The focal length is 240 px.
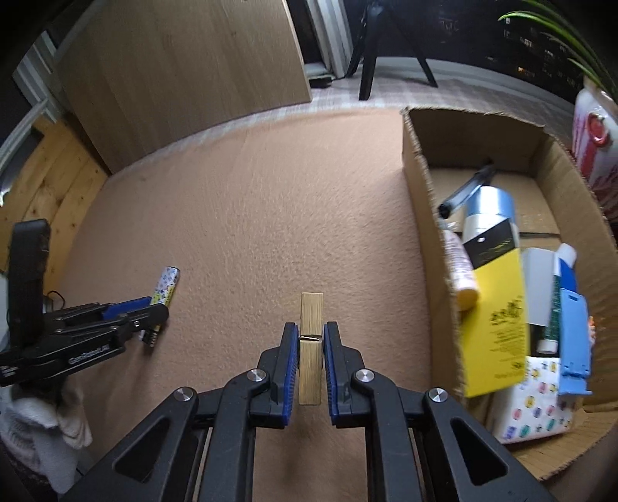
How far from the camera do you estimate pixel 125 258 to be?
26.1 cm

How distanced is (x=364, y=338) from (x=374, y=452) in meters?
0.109

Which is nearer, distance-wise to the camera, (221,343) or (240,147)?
(221,343)

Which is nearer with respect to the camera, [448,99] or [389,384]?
[389,384]

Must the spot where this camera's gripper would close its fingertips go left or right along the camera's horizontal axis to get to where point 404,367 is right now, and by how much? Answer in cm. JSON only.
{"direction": "right", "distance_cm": 6.2}

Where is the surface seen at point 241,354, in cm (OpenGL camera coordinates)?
(-5.3, -6.7, -17.0)

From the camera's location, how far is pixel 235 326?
7.13 inches

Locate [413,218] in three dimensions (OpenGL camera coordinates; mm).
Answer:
(85, 40, -181)

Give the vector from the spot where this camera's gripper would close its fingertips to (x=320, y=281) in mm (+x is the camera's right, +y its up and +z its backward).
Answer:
(6, 26, -50)

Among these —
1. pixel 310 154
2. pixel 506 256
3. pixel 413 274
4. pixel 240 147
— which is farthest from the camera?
pixel 240 147

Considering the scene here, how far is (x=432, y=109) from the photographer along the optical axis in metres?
0.145

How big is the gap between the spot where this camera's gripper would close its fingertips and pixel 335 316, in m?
0.040

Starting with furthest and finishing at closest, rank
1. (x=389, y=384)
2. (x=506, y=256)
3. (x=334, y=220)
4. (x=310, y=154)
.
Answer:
(x=310, y=154) → (x=334, y=220) → (x=506, y=256) → (x=389, y=384)

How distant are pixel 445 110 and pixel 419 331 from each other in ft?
0.587

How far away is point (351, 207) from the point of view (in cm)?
20.0

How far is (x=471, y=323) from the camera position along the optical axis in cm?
10.6

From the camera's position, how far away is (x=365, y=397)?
0.231ft

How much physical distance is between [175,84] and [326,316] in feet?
1.460

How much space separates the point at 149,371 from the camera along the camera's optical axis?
182mm

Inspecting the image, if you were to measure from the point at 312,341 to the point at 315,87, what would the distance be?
41.2cm

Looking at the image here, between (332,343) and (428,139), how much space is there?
189 mm

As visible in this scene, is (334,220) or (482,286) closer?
(482,286)

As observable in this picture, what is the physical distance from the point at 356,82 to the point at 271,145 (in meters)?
0.214

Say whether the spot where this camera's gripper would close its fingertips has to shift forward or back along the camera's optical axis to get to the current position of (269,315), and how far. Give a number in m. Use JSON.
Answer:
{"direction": "forward", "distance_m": 0.048}

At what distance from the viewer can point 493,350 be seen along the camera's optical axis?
84mm

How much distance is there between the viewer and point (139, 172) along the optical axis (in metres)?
0.370

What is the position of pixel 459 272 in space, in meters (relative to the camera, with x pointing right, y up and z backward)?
(0.082, -0.003, -0.112)
